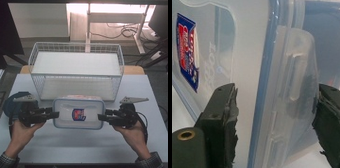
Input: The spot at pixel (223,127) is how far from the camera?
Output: 73 mm
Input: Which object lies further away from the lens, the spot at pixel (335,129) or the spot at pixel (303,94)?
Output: the spot at pixel (303,94)
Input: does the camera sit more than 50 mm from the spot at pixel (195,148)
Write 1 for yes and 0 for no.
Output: 1
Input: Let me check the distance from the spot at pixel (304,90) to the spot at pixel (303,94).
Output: 3 mm
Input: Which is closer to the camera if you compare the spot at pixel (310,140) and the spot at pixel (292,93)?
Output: the spot at pixel (292,93)
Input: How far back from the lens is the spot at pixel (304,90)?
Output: 104 mm
